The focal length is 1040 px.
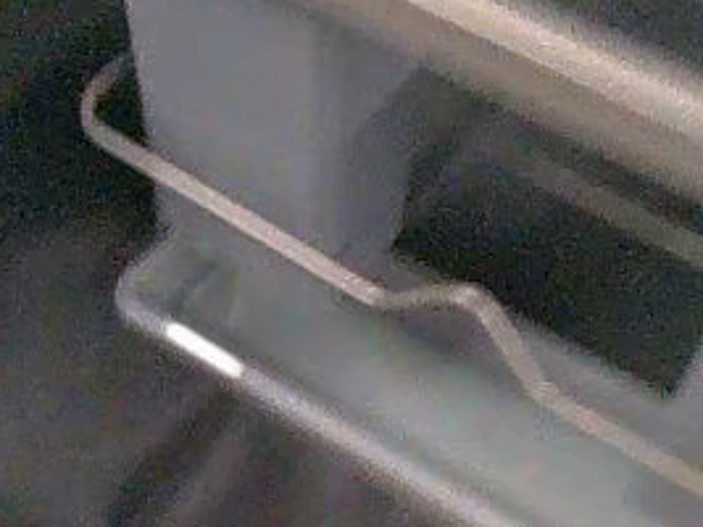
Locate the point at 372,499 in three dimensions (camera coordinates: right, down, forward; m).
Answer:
(0.006, 0.068, 0.292)

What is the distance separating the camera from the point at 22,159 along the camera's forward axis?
0.375 metres

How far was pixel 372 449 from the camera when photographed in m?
0.284

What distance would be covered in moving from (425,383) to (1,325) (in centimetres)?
13.4

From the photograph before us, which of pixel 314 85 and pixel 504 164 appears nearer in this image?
pixel 314 85

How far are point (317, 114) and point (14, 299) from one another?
0.486 ft

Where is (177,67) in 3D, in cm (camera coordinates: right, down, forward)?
(-4.1, -4.6, 25.3)

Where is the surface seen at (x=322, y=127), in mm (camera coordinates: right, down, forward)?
(-6, -30, 237)

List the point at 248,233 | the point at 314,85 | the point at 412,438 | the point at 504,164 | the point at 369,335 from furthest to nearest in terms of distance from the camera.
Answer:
1. the point at 504,164
2. the point at 369,335
3. the point at 412,438
4. the point at 248,233
5. the point at 314,85

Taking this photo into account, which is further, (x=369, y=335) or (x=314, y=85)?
(x=369, y=335)

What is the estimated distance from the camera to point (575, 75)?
0.571 feet

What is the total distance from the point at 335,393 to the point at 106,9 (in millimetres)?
212

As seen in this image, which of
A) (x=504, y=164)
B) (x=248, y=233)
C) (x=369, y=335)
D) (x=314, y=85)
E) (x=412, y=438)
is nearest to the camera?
(x=314, y=85)

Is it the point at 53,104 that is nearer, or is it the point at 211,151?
the point at 211,151

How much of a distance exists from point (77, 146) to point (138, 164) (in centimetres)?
12.2

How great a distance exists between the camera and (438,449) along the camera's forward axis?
0.294 metres

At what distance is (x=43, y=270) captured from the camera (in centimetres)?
34.2

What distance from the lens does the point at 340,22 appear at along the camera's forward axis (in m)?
0.219

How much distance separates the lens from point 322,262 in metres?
0.248

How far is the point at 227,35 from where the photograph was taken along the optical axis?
23.5cm

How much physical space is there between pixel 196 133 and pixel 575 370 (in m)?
0.131

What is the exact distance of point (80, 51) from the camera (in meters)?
0.415
